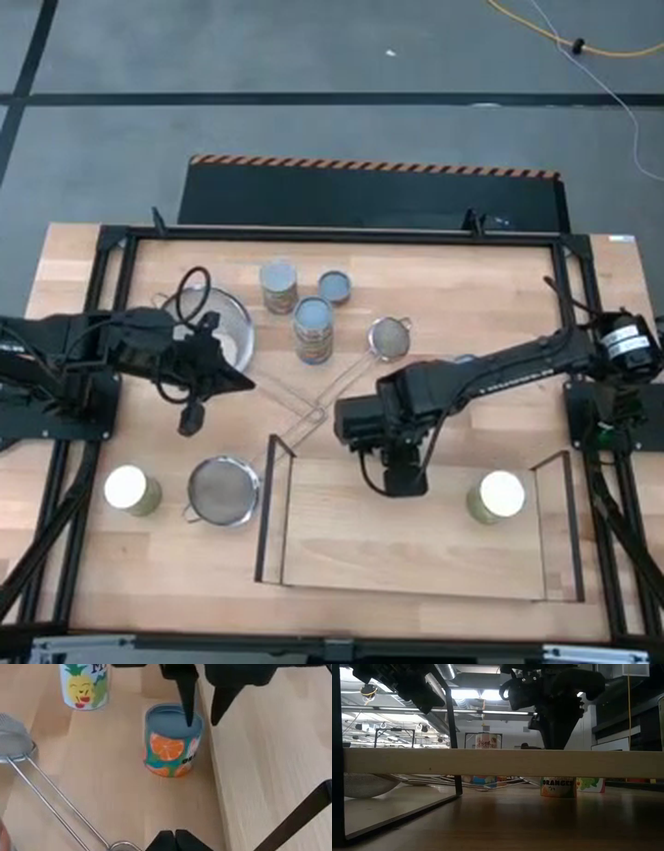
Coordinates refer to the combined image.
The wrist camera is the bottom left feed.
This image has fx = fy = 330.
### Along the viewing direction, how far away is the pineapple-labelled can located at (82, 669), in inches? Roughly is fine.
16 inches.

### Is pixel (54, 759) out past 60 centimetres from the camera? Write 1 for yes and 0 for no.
0

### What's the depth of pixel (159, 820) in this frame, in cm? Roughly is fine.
34 centimetres.

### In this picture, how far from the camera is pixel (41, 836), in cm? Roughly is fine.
30 centimetres.

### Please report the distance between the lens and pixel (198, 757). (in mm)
413 millimetres.

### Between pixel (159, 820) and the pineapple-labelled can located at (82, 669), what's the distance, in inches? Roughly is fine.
8 inches.

